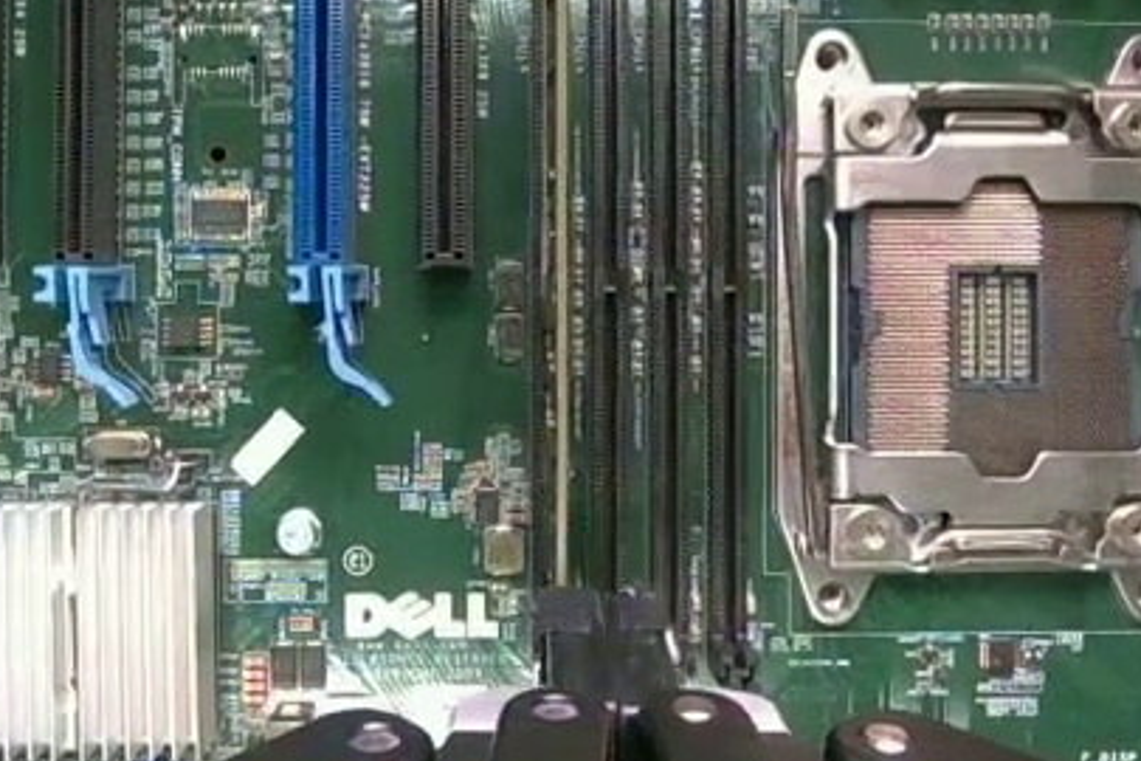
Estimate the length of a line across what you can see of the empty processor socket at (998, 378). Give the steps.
True size ≈ 8.3 cm
Endpoints: (998, 88), (998, 570)
Size in the image = 570 - 88 = 482 px
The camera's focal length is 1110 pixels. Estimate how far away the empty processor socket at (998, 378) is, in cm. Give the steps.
Depth = focal length · true size / size in the image = 1110 · 8.3 / 482 = 19.1 cm
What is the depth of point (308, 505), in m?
0.194
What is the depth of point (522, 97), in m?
0.194
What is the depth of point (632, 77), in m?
0.193
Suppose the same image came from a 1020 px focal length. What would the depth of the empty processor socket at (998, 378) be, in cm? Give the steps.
Depth = focal length · true size / size in the image = 1020 · 8.3 / 482 = 17.6 cm
